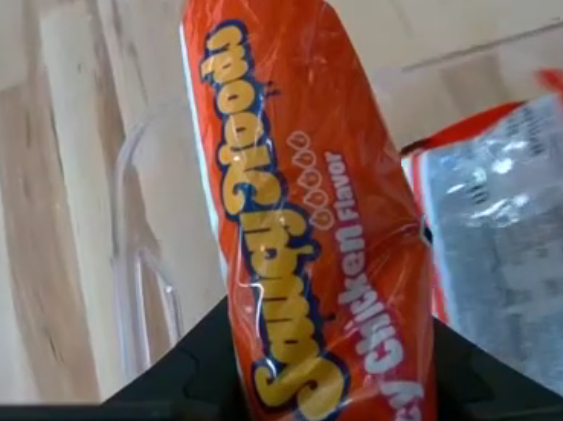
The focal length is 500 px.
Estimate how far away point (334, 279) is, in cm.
6.6
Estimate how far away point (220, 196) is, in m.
0.072
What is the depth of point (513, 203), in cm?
16.9
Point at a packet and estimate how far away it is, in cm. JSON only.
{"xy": [316, 221], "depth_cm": 6.8}
